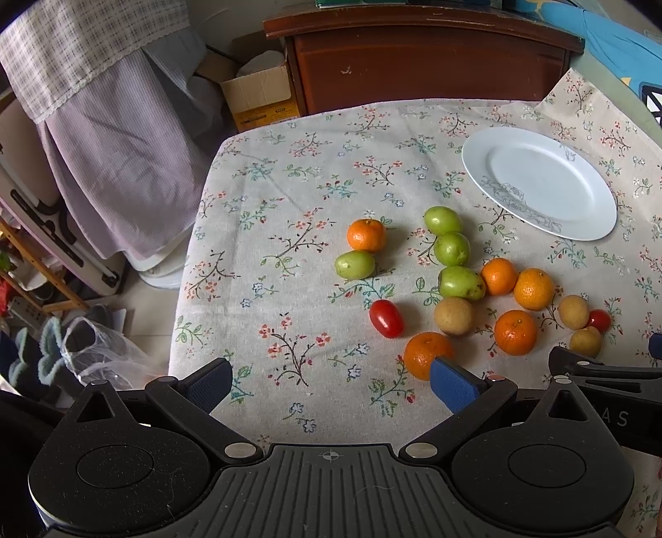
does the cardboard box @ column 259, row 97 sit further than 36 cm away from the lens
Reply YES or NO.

YES

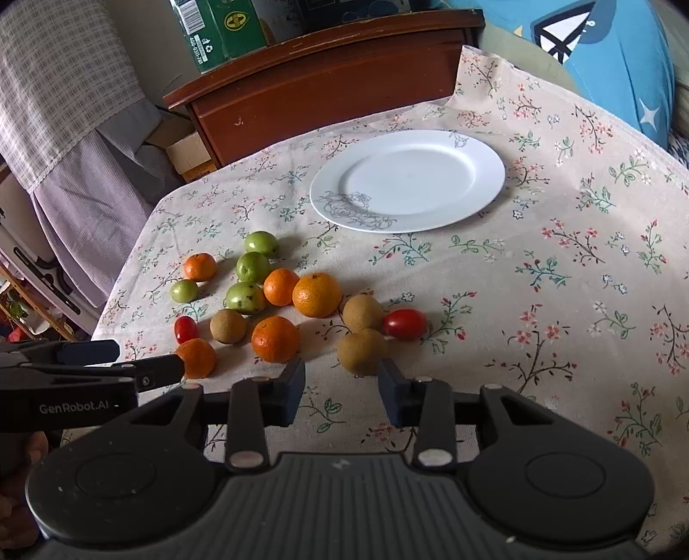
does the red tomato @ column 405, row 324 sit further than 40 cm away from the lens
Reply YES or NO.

NO

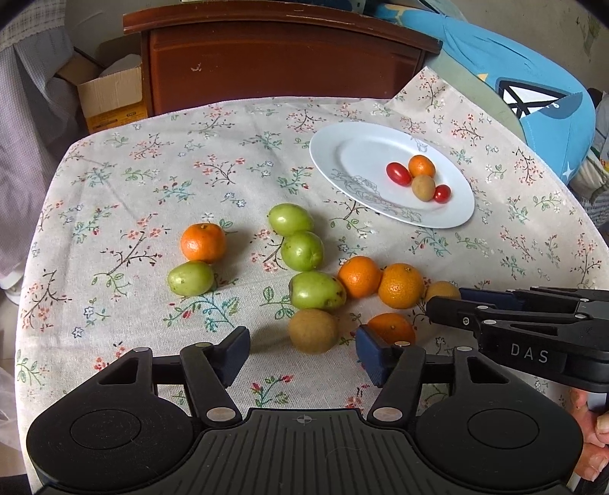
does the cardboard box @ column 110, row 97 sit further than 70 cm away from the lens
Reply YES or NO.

NO

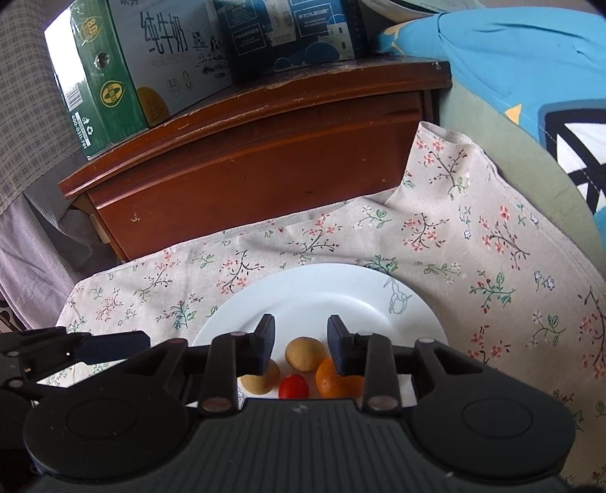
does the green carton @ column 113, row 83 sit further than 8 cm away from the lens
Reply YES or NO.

YES

